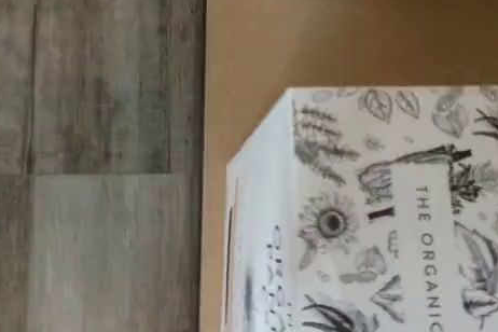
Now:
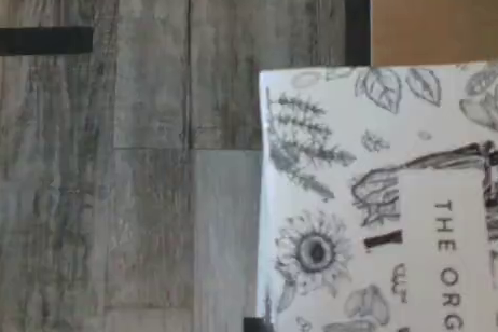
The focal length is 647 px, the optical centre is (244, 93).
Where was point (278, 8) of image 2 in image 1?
[128, 30]
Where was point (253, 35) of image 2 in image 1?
[102, 57]
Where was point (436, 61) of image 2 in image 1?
[268, 83]
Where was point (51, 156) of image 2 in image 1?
out of view
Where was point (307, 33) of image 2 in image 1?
[158, 56]
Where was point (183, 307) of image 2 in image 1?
out of view
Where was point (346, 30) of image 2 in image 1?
[197, 54]
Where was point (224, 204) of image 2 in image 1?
[64, 232]
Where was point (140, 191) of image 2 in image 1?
out of view
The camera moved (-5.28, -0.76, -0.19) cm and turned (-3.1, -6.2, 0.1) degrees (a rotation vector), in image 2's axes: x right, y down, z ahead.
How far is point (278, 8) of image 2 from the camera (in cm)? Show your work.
Match in image 1: (128, 30)
Lens distortion: small
Corrected for the turn = (128, 30) rotated by (3.1, 6.2, -0.1) degrees = (199, -4)
Disparity in x = 199 - 278 = -79 px
Pixels from centre = 199 - 244 = -45 px
Depth = (focal length * move right - pixels from centre * move ahead) / disparity = (647 * (-5.28) - (-45) * (-0.19)) / (-79) = (-3416.16 - 8.55) / (-79) = -3424.71 / (-79) = 43.4 cm
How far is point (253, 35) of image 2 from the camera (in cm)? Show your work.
Match in image 1: (102, 57)
Lens distortion: small
Corrected for the turn = (102, 57) rotated by (3.1, 6.2, -0.1) degrees = (173, 23)
Disparity in x = 173 - 253 = -80 px
Pixels from centre = 173 - 244 = -71 px
Depth = (focal length * move right - pixels from centre * move ahead) / disparity = (647 * (-5.28) - (-71) * (-0.19)) / (-80) = (-3416.16 - 13.49) / (-80) = -3429.65 / (-80) = 42.9 cm
